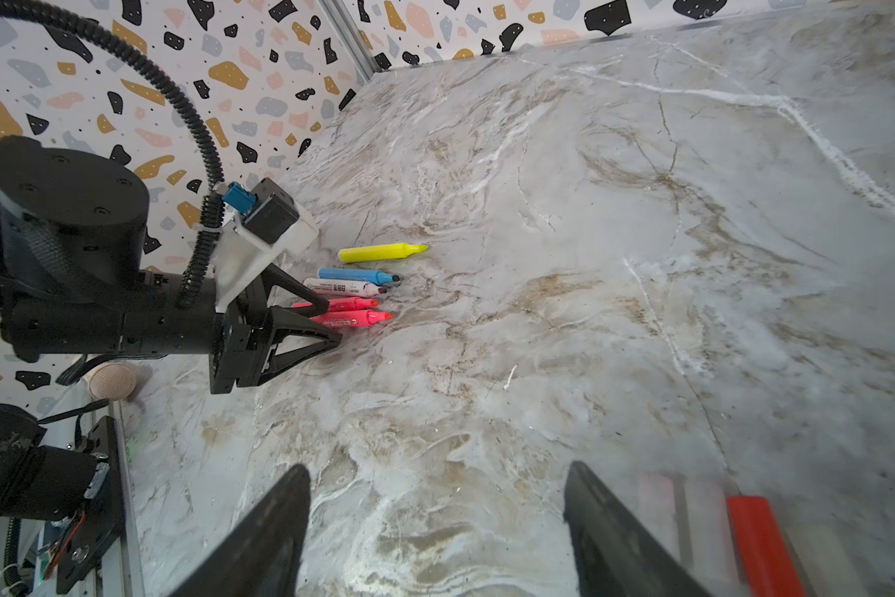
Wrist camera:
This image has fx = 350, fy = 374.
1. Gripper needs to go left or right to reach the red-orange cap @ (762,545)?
right
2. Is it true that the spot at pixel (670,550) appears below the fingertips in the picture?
yes
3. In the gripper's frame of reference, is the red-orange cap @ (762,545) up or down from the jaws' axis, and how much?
down by 2.7 inches
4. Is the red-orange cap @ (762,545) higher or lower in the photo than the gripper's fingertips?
lower
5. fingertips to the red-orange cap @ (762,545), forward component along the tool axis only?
0.9 inches
